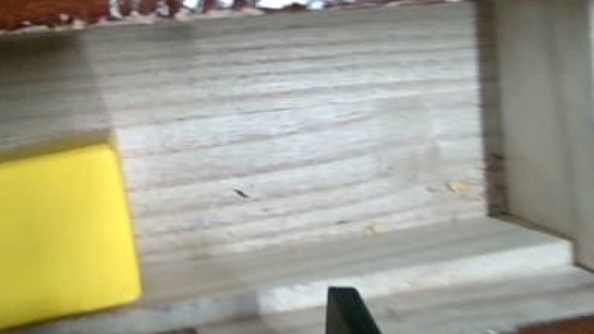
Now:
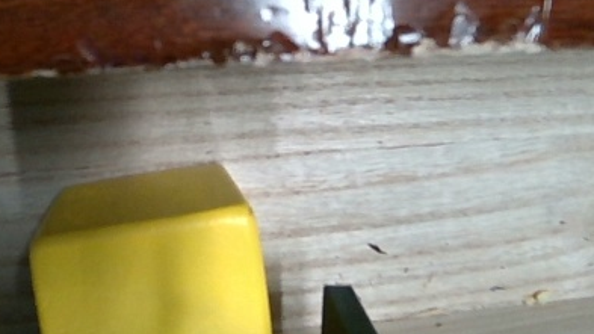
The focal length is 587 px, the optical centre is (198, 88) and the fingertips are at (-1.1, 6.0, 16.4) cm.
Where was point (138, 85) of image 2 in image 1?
[45, 71]
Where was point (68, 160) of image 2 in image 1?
out of view
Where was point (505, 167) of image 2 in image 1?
[340, 125]
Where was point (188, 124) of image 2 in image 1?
[85, 100]
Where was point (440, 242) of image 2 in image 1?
[292, 187]
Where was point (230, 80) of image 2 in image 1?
[117, 65]
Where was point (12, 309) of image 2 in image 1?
out of view
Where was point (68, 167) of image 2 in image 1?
out of view
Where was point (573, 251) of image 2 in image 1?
[399, 190]
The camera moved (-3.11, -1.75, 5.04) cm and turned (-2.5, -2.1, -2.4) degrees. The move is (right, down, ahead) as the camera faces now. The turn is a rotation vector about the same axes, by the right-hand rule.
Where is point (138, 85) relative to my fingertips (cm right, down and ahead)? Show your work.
In image 1: (45, 71)
Lens distortion: small
Corrected for the turn = (45, 71) rotated by (2.5, 2.1, 2.4) degrees = (69, 40)
Parallax in x = 69 − 138 = -69 px
Pixels from centre = 69 − 198 = -129 px
Depth = (focal length × move right − pixels from centre × move ahead) / parallax = (587 × (-3.11) − (-129) × 5.04) / (-69) = (-1825.57 − (-650.16)) / (-69) = -1175.41 / (-69) = 17.0 cm
Right of the camera = (x − centre x) × depth / focal length = (138 − 198) × 17.0 / 587 = -1.7 cm
Down from the camera = (y − centre y) × depth / focal length = (85 − 88) × 17.0 / 587 = -0.1 cm
From the fingertips = (right, down, depth) − fingertips = (-1.7, -0.1, 17.0) − (-1.1, 6.0, 16.4) = (-0.6, -6.1, 0.6) cm
Between the fingers? no
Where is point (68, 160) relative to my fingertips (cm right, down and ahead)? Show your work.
In image 1: out of view, so can't triangulate
Estimated depth ≈ 16.9 cm
Right of the camera = (x − centre x) × depth / focal length = (68 − 198) × 16.9 / 587 = -3.7 cm
Down from the camera = (y − centre y) × depth / focal length = (160 − 88) × 16.9 / 587 = 2.1 cm
From the fingertips = (right, down, depth) − fingertips = (-3.7, 2.1, 16.9) − (-1.1, 6.0, 16.4) = (-2.6, -3.9, 0.5) cm
Between the fingers? no
